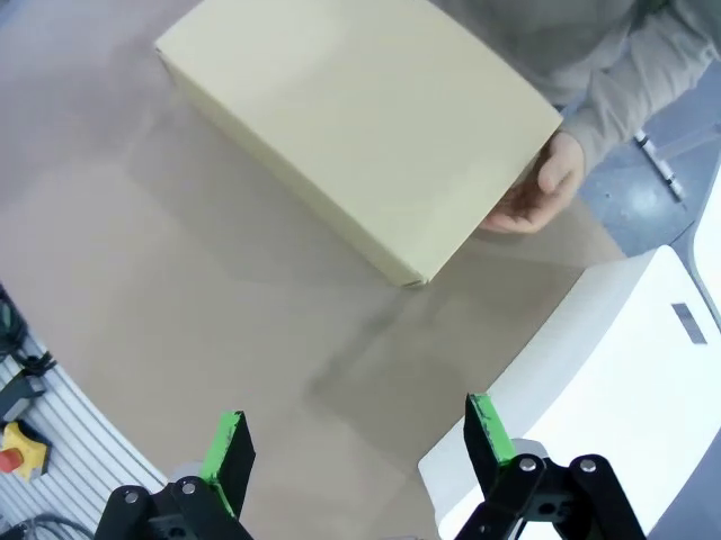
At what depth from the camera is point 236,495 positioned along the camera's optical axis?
104 mm

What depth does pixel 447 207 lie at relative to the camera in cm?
31.6

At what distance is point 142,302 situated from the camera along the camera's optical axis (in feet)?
1.34

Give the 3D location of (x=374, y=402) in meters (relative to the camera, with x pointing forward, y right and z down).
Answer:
(0.424, 0.015, 0.134)

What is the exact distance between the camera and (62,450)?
0.51 meters

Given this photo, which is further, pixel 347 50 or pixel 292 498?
pixel 292 498

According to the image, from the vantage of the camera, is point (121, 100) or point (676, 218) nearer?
point (121, 100)

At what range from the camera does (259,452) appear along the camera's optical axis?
412mm

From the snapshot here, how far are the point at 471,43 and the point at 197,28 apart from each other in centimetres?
25.5

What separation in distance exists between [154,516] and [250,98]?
12.36 inches

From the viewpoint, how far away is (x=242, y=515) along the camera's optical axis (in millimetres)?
406

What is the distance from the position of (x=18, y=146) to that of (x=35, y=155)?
1.79 inches

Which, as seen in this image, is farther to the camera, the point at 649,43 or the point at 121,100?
the point at 121,100

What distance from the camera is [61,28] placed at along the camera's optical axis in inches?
16.08

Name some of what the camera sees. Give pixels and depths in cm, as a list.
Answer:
- brown table [169,294]: 41.2 cm

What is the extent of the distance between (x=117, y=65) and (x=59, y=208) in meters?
0.20

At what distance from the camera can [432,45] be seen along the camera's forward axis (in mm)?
323

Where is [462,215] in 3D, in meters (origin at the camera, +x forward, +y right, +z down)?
(0.317, 0.081, -0.050)
